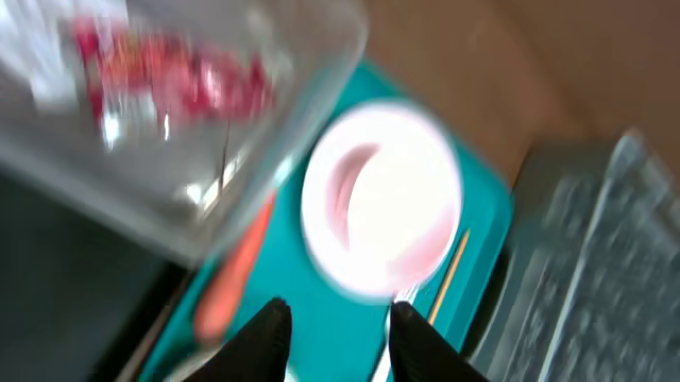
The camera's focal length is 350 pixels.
1. the camera and the red wrapper seen at column 182, row 73 more than 20 centimeters apart?
yes
2. Which is further off, the spot at pixel column 209, row 96 or the spot at pixel column 428, row 113? Tell me briefly.
I'd go with the spot at pixel column 428, row 113.
3. what is the distance from camera to the spot at pixel column 614, row 331 minus the distance to the spot at pixel column 28, row 211
Tell me briefly.
The spot at pixel column 614, row 331 is farther by 29.7 centimeters.
4. How far is the spot at pixel column 151, row 342 from me, looking through this camera? Tell me briefly.
Roughly 26.0 centimeters from the viewpoint.
5. What's the camera depth reading for the spot at pixel column 29, row 358? Tell me briefly.
The spot at pixel column 29, row 358 sits about 23.0 centimeters away.
6. Give me the range from the camera to the spot at pixel column 51, row 328. Tell me briefly.
23.4 centimeters or so.
7. Between the red wrapper seen at column 182, row 73 and the spot at pixel column 51, row 328, how far is it? Tell me briefly.
Looks like 19.7 centimeters.
